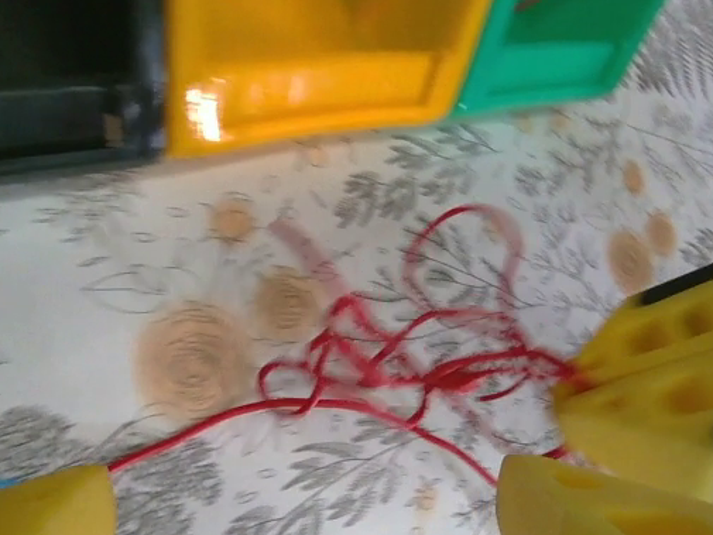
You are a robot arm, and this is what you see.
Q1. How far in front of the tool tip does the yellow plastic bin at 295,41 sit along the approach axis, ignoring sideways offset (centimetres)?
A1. 18.2

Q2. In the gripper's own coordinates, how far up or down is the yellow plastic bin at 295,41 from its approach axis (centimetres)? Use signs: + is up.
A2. 6.4

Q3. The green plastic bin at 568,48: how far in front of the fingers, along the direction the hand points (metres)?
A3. 0.195

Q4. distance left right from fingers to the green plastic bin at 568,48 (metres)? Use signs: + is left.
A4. -0.120

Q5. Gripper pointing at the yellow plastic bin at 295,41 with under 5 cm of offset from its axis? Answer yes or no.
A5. No.

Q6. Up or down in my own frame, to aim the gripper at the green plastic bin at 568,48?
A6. up

